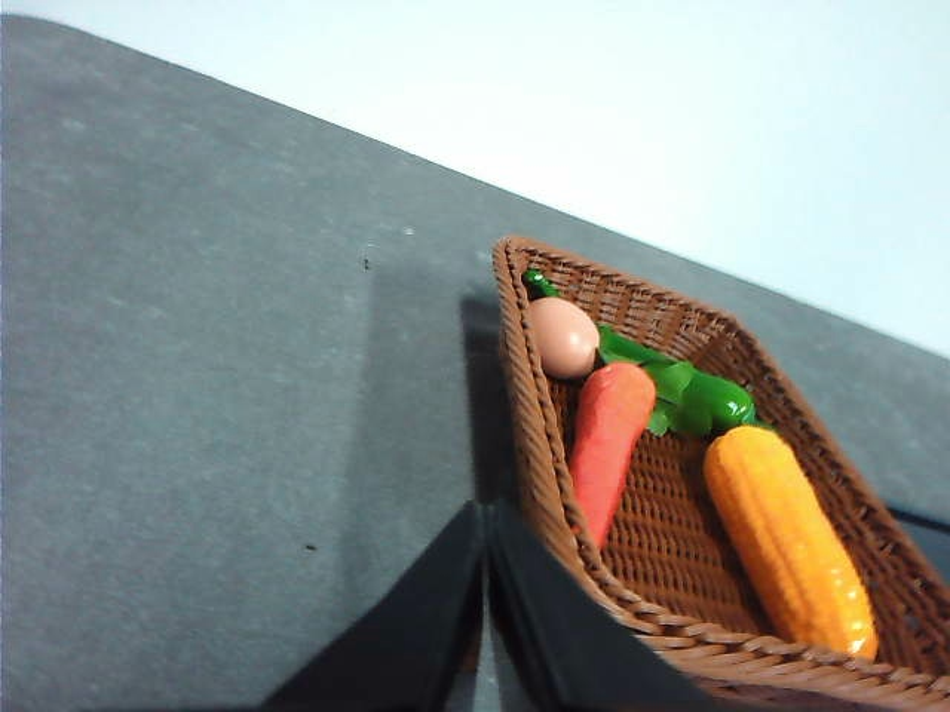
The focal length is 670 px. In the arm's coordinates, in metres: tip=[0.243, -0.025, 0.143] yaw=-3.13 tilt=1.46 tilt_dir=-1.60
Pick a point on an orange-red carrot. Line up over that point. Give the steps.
Orange-red carrot: at (607, 445)
Going straight down, the gripper lands: below the picture
Offset right in the picture ~ 0.092 m
Offset up in the picture ~ 0.175 m
Picture right, in the arm's axes = (cos(yaw), sin(yaw)) = (cos(-3.13), sin(-3.13)) = (-1.000, -0.012)
Picture up, in the arm's axes = (-sin(yaw), cos(yaw)) = (0.012, -1.000)
Move = offset right * picture right + offset up * picture up = 0.092 * (-1.000, -0.012) + 0.175 * (0.012, -1.000) = (-0.090, -0.176) m
Goal = tip + move = (0.243, -0.025) + (-0.090, -0.176) = (0.153, -0.201) m
Length of the move = sqrt((-0.090)**2 + (-0.176)**2) = 0.198 m
Already lined up (within 0.02 m)? 0.198 >= 0.02, so no
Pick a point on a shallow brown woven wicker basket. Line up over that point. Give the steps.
Shallow brown woven wicker basket: at (517, 370)
Going straight down, the gripper lands: below the picture
Offset right in the picture ~ 0.036 m
Offset up in the picture ~ 0.179 m
Picture right, in the arm's axes = (cos(yaw), sin(yaw)) = (cos(-3.13), sin(-3.13)) = (-1.000, -0.012)
Picture up, in the arm's axes = (-sin(yaw), cos(yaw)) = (0.012, -1.000)
Move = offset right * picture right + offset up * picture up = 0.036 * (-1.000, -0.012) + 0.179 * (0.012, -1.000) = (-0.034, -0.179) m
Goal = tip + move = (0.243, -0.025) + (-0.034, -0.179) = (0.209, -0.204) m
Length of the move = sqrt((-0.034)**2 + (-0.179)**2) = 0.182 m
Already lined up (within 0.02 m)? 0.182 >= 0.02, so no
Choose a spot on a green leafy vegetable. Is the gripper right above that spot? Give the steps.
Green leafy vegetable: at (686, 392)
Going straight down, the gripper lands: below the picture
Offset right in the picture ~ 0.157 m
Offset up in the picture ~ 0.259 m
Picture right, in the arm's axes = (cos(yaw), sin(yaw)) = (cos(-3.13), sin(-3.13)) = (-1.000, -0.012)
Picture up, in the arm's axes = (-sin(yaw), cos(yaw)) = (0.012, -1.000)
Move = offset right * picture right + offset up * picture up = 0.157 * (-1.000, -0.012) + 0.259 * (0.012, -1.000) = (-0.154, -0.261) m
Goal = tip + move = (0.243, -0.025) + (-0.154, -0.261) = (0.089, -0.286) m
Length of the move = sqrt((-0.154)**2 + (-0.261)**2) = 0.303 m
Lined up (within 0.02 m)? 0.303 >= 0.02, so no
